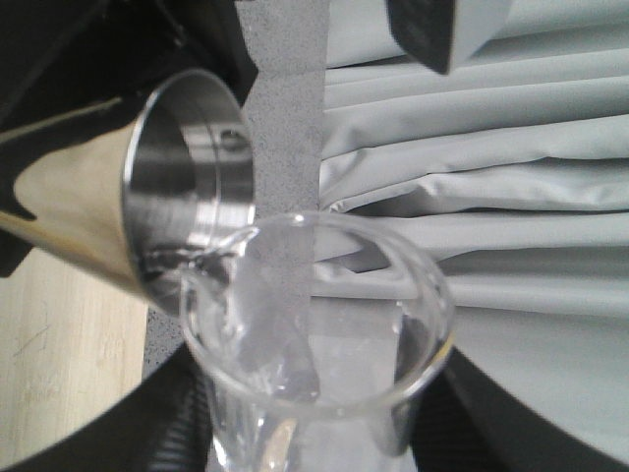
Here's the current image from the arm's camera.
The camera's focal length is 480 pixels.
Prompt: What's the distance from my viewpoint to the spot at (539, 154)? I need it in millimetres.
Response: The spot at (539, 154) sits about 492 millimetres away.

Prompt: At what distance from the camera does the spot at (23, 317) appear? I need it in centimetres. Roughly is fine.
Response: I'd estimate 21 centimetres.

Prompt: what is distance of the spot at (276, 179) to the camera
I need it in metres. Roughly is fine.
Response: Looks like 0.49 metres.

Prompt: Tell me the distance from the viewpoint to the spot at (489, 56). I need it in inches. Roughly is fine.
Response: Approximately 22 inches.

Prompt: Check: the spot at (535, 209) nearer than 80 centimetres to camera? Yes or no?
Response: Yes

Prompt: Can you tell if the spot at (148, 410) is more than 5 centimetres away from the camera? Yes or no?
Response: Yes

